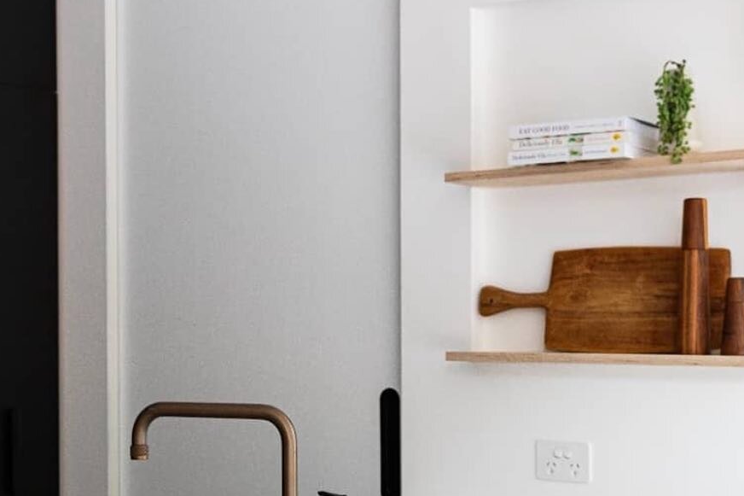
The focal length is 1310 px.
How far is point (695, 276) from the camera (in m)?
2.41
